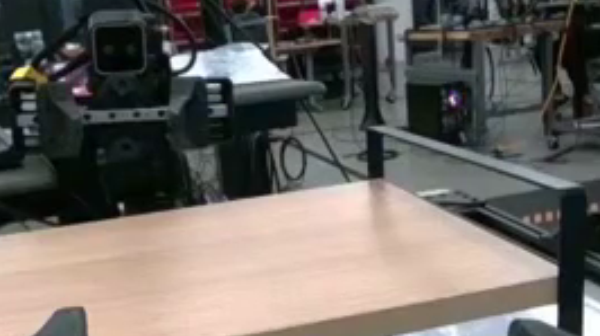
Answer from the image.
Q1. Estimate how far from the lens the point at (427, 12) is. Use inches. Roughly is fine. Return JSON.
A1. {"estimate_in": 189}

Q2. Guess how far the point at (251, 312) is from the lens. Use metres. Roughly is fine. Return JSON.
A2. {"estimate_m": 0.27}

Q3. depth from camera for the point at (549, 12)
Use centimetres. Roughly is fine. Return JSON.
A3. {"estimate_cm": 486}

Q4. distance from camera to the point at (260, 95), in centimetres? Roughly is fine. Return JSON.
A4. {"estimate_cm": 117}

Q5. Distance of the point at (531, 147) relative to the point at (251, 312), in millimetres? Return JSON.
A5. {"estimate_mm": 4998}

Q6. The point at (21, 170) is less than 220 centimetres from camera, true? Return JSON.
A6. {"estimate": true}

